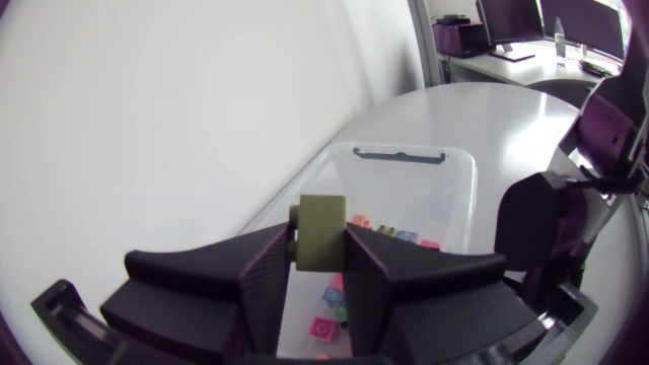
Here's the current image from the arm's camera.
**Question:** what is distance of the brick near [320, 228] to the camera
(Unit: inches)
**Answer:** 3.9

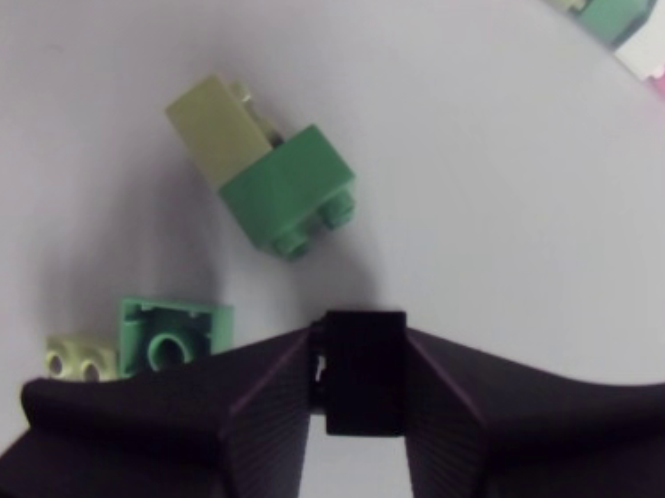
**Question:** what is distance of the dark brick near [364, 381] to the camera
(Unit: inches)
**Answer:** 3.6

